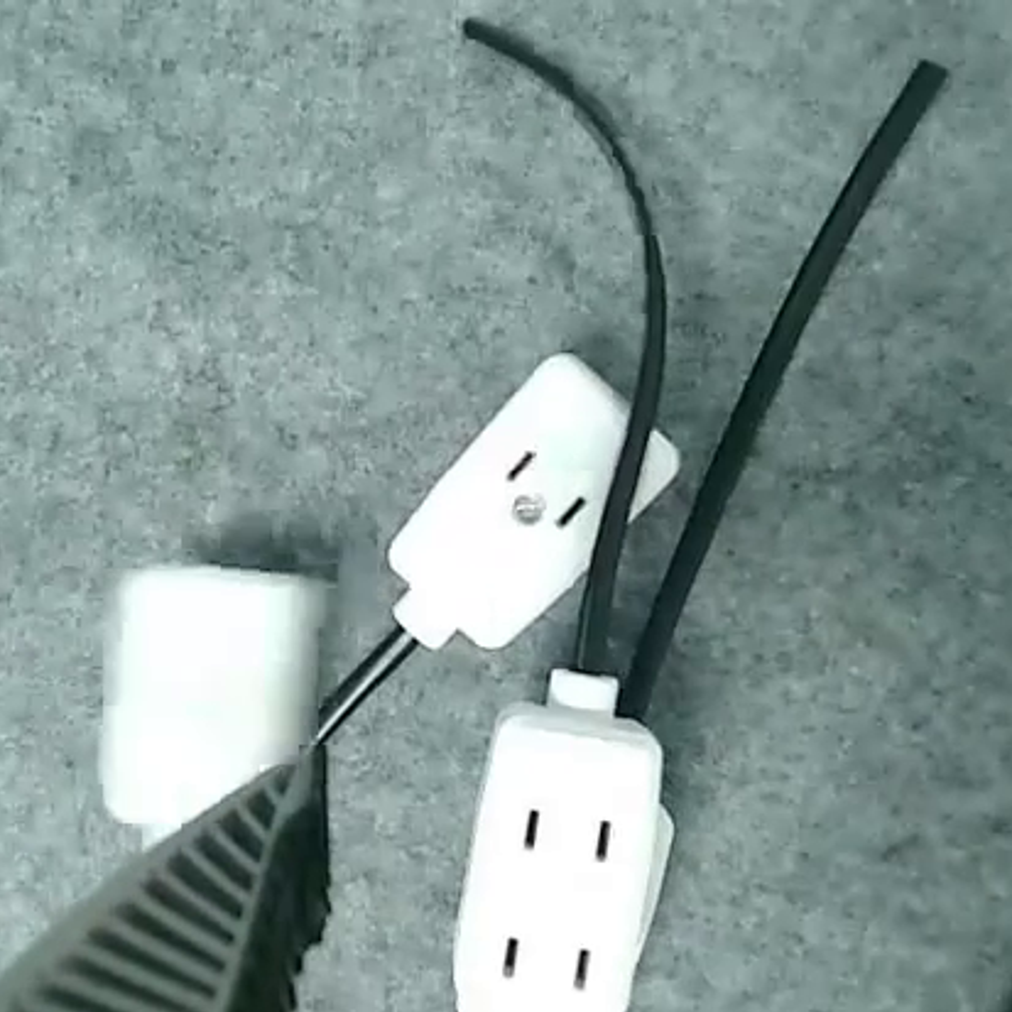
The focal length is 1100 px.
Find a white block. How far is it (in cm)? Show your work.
Pixel: (209, 687)
Edges: (103, 696), (310, 719)
Span in the image = √((310 − 103)² + (719 − 696)²) = 208 px
Actual span ≈ 3.9 cm
Depth = focal length × actual span / span in the image = 1100 × 3.9 / 208 = 20.6 cm
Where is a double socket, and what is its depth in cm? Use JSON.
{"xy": [564, 890], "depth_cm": 18.1}
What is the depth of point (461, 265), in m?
0.208
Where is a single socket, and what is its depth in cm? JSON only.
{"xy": [530, 503], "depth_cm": 19.4}
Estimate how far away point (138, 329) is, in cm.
21.4
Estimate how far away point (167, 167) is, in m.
0.209
